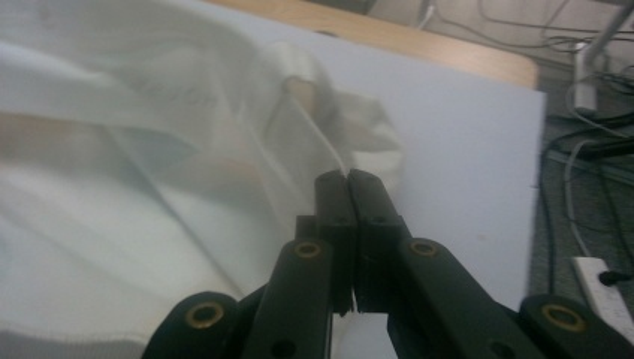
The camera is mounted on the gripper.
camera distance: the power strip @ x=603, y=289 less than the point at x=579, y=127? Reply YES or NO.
YES
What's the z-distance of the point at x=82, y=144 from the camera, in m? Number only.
0.255
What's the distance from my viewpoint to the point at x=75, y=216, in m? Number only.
0.224
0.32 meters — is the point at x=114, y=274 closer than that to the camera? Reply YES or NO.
YES
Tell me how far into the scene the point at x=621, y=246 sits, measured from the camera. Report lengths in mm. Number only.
942
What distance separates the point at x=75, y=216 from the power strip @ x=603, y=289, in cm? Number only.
113.7
